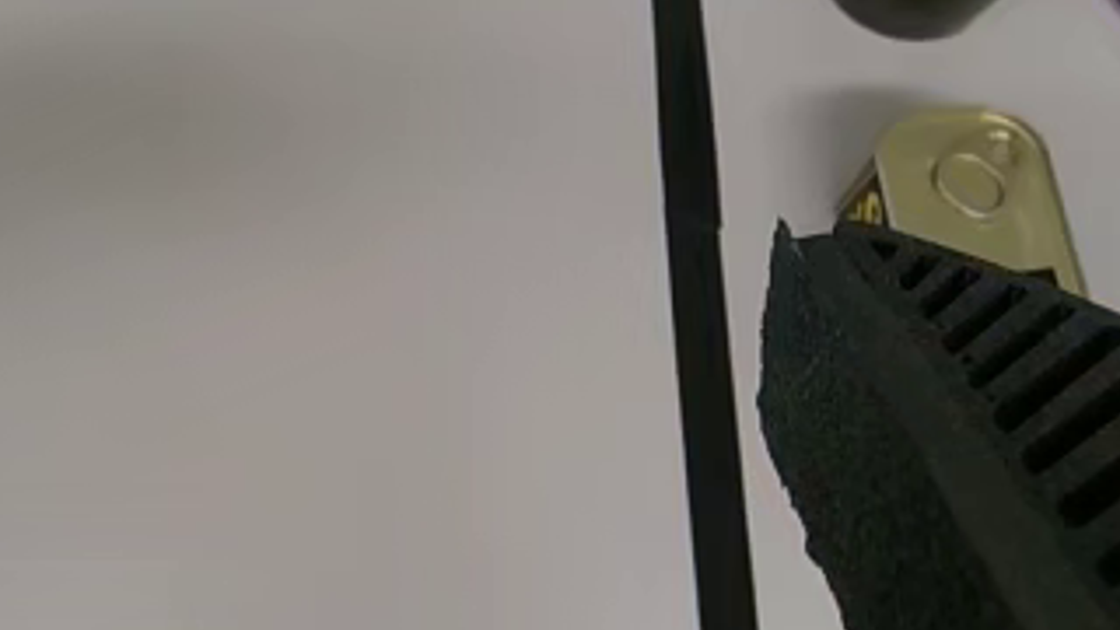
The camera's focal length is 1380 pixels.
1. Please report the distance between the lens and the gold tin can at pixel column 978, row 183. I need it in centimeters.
43.1 centimetres.
